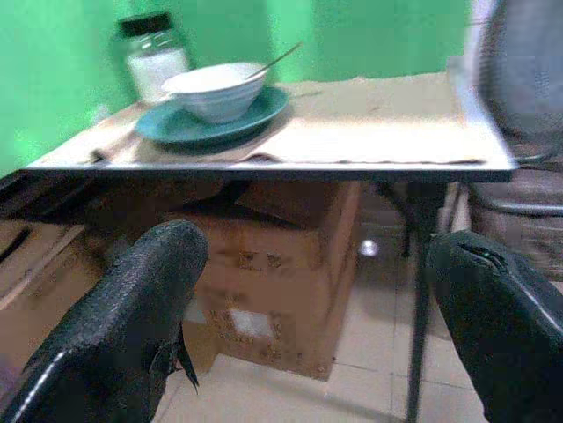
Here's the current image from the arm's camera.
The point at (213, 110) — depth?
50.3 centimetres.
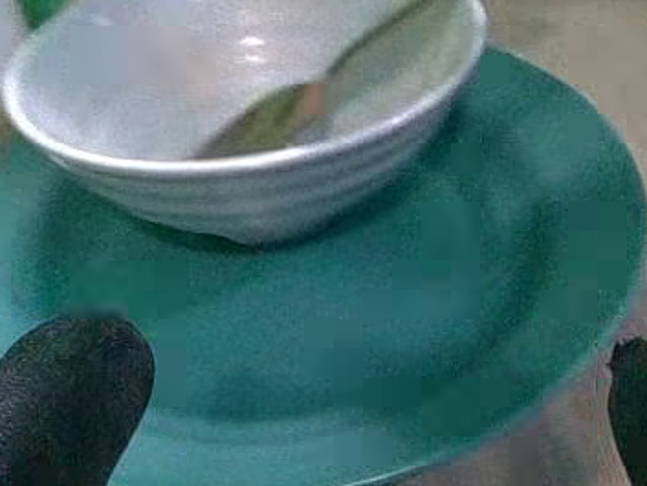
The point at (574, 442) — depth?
19.3 centimetres.
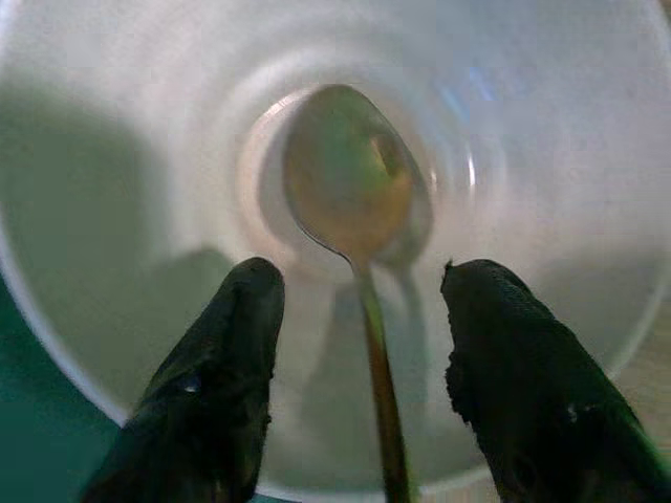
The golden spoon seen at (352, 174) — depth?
13.6 centimetres.
